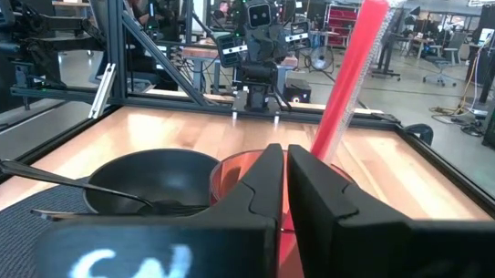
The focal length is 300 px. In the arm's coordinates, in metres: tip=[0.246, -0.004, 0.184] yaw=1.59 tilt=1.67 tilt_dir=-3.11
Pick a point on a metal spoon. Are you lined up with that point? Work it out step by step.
Metal spoon: pixel (163, 207)
Where the gripper would land, going straight down: below the image
Error right in the image ≈ -0.103 m
Error up in the image ≈ 0.211 m
Image right, in the arm's axes = (cos(yaw), sin(yaw)) = (cos(1.59), sin(1.59)) = (-0.019, 1.000)
Image up, in the arm's axes = (-sin(yaw), cos(yaw)) = (-1.000, -0.019)
Move = error right * image right + error up * image up = -0.103 * (-0.019, 1.000) + 0.211 * (-1.000, -0.019) = (-0.209, -0.107) m
Target = tip + move = (0.246, -0.004) + (-0.209, -0.107) = (0.037, -0.111) m
Length of the move = sqrt((-0.209)^2 + (-0.107)^2) = 0.235 m
Lined up (within 0.02 m)? 0.235 >= 0.02, so no
